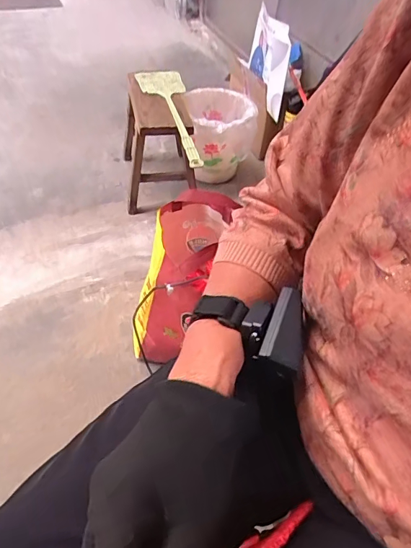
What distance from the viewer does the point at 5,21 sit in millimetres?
1469

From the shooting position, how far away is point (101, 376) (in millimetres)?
899

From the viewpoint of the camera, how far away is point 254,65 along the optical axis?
1258 mm

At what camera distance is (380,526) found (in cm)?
29.0

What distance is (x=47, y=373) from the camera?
0.894 meters

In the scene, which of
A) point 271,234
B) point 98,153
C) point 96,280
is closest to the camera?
point 271,234

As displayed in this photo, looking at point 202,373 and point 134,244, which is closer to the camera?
point 202,373

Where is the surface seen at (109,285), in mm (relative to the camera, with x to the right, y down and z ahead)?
(-238, 29, 1044)

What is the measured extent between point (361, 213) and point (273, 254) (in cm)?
11.8

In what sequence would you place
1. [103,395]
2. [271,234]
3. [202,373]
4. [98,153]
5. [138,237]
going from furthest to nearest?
[98,153]
[138,237]
[103,395]
[271,234]
[202,373]

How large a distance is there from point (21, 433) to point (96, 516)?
0.652 m

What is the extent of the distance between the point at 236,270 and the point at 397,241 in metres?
0.148

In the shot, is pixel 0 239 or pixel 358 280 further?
pixel 0 239

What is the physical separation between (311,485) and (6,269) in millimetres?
936

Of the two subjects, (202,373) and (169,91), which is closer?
(202,373)

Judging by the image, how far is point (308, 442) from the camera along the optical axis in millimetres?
344

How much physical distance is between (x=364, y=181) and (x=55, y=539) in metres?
0.327

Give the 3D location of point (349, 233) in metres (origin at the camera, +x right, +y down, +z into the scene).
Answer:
(0.092, -0.026, 0.270)

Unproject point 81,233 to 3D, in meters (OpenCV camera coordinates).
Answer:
(-0.343, -0.111, 1.172)

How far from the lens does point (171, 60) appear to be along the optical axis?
1688mm

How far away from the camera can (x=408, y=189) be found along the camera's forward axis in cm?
23.2

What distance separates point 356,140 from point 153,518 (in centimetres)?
25.9

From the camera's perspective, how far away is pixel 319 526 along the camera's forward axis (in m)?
0.370
